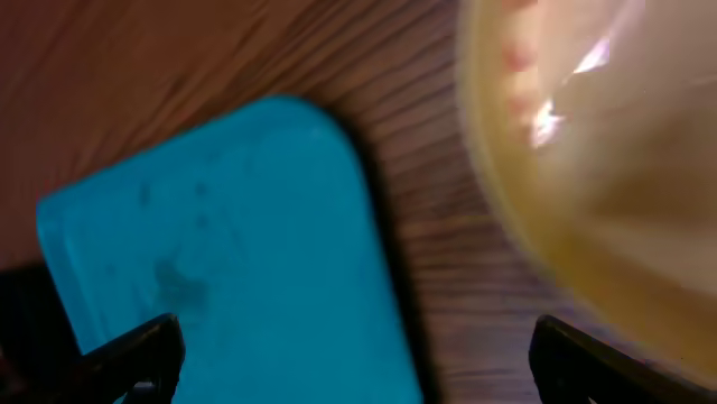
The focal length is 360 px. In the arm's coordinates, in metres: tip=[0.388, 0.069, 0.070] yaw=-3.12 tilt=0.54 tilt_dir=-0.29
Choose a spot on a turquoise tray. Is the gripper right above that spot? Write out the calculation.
Turquoise tray: at (217, 231)
Spot straight below the gripper: (443, 239)
Offset right in the picture ≈ -0.148 m
Offset up in the picture ≈ -0.025 m (as if seen from straight overhead; perspective puts the point's pixel above the landing spot)
Picture right, in the arm's axes = (cos(yaw), sin(yaw)) = (cos(-3.12), sin(-3.12)) = (-1.000, -0.022)
Picture up, in the arm's axes = (-sin(yaw), cos(yaw)) = (0.022, -1.000)
Move = offset right · picture right + offset up · picture up = -0.148 · (-1.000, -0.022) + (-0.025) · (0.022, -1.000) = (0.147, 0.028) m
Goal = tip + move = (0.388, 0.069) + (0.147, 0.028) = (0.535, 0.097) m
Distance to move = √(0.147² + 0.028²) = 0.150 m
Lined up (within 0.02 m)? 0.150 ≥ 0.02, so no
